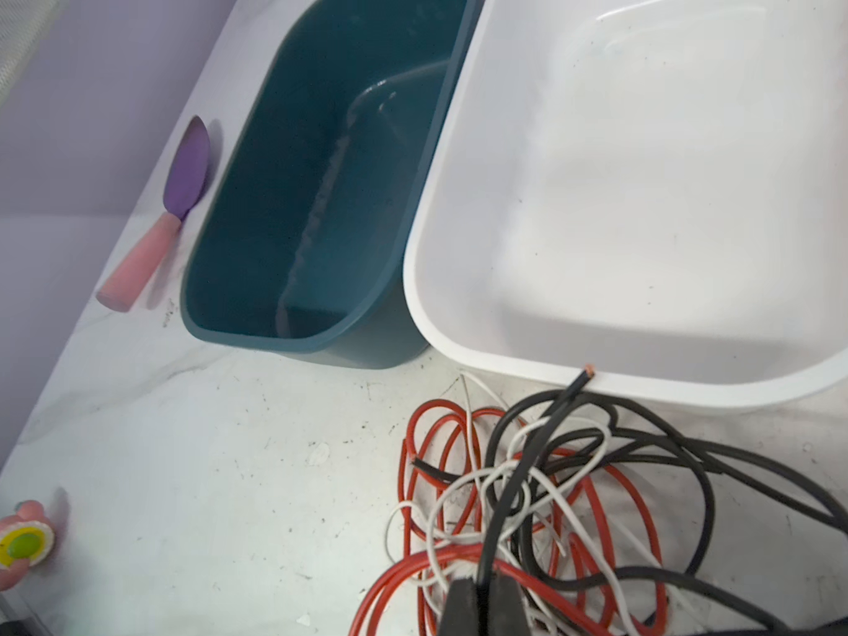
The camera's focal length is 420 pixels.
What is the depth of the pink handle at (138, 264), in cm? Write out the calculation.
True size ≈ 10.3 cm
Edges: (108, 307), (174, 215)
Apparent size = √((174 - 108)² + (307 - 215)²) = 113 px
Depth = focal length · true size / apparent size = 420 · 10.3 / 113 = 38.3 cm
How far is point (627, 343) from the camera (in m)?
0.187
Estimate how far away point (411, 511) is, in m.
0.206
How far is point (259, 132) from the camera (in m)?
0.279
